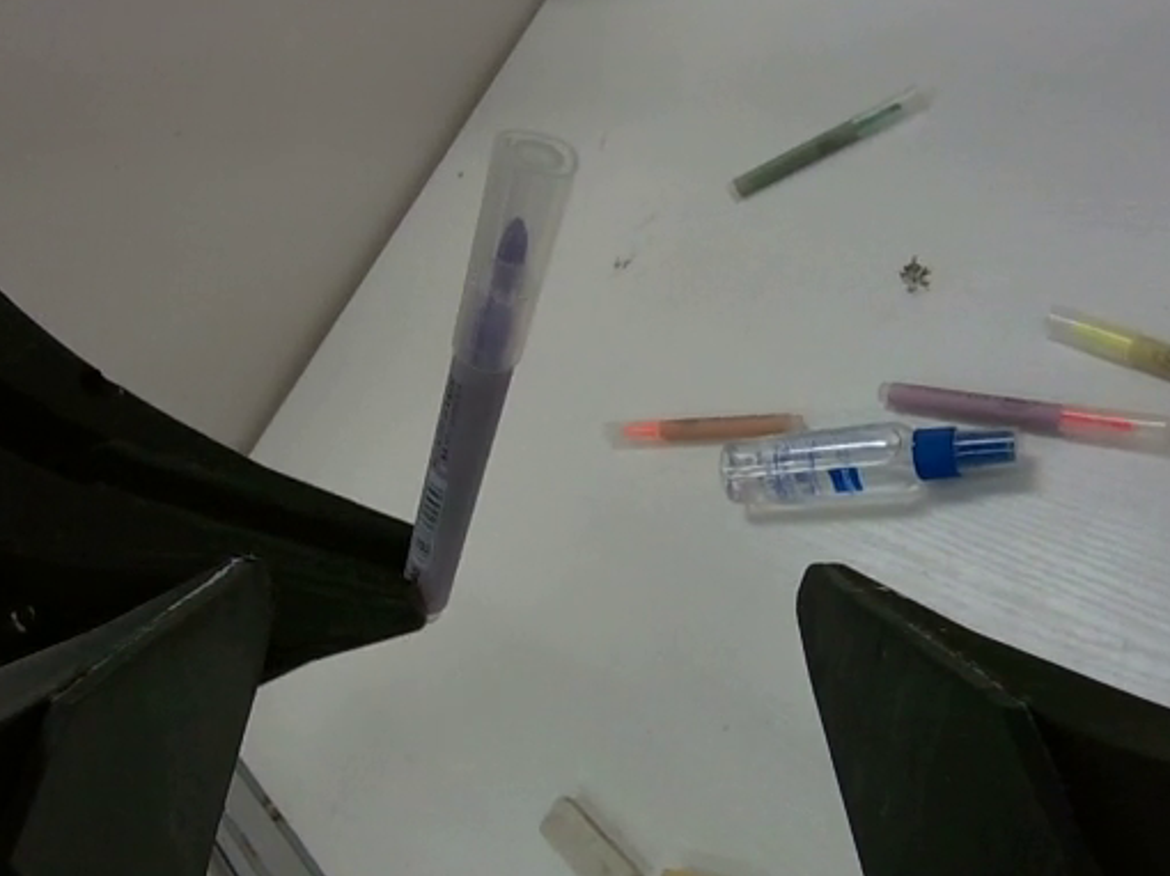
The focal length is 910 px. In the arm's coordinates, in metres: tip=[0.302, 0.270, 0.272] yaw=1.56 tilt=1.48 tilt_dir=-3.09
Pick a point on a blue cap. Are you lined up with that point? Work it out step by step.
Blue cap: pixel (946, 452)
Going straight down, the gripper lands at: (965, 855)
Offset right in the image ≈ 0.037 m, ignoring height (the point only appears left of the landing spot because of the viewpoint)
Offset up in the image ≈ 0.150 m
Image right, in the arm's axes = (cos(yaw), sin(yaw)) = (cos(1.56), sin(1.56)) = (0.011, 1.000)
Image up, in the arm's axes = (-sin(yaw), cos(yaw)) = (-1.000, 0.011)
Move = offset right * image right + offset up * image up = 0.037 * (0.011, 1.000) + 0.150 * (-1.000, 0.011) = (-0.150, 0.039) m
Target = tip + move = (0.302, 0.270) + (-0.150, 0.039) = (0.152, 0.309) m
Distance to move = sqrt((-0.150)^2 + 0.039^2) = 0.155 m
Lined up (within 0.02 m)? 0.155 >= 0.02, so no
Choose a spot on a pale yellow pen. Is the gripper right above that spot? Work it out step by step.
Pale yellow pen: pixel (1111, 342)
Going straight down, the gripper lands at: (965, 855)
Offset right in the image ≈ 0.110 m
Offset up in the image ≈ 0.186 m
Image right, in the arm's axes = (cos(yaw), sin(yaw)) = (cos(1.56), sin(1.56)) = (0.011, 1.000)
Image up, in the arm's axes = (-sin(yaw), cos(yaw)) = (-1.000, 0.011)
Move = offset right * image right + offset up * image up = 0.110 * (0.011, 1.000) + 0.186 * (-1.000, 0.011) = (-0.185, 0.112) m
Target = tip + move = (0.302, 0.270) + (-0.185, 0.112) = (0.117, 0.382) m
Distance to move = sqrt((-0.185)^2 + 0.112^2) = 0.216 m
Lined up (within 0.02 m)? 0.216 >= 0.02, so no
